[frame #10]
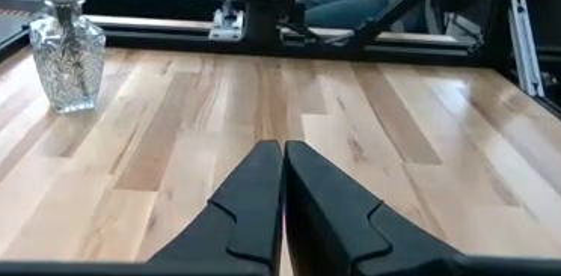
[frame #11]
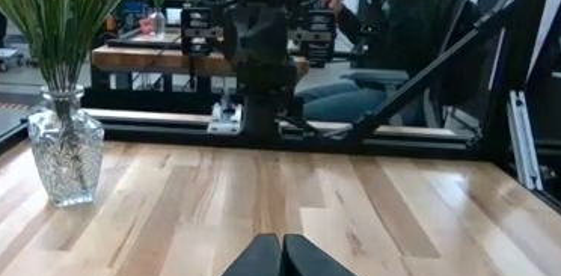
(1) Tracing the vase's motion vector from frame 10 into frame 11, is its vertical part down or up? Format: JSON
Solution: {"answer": "down"}
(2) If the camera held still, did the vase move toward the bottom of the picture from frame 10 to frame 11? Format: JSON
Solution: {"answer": "yes"}
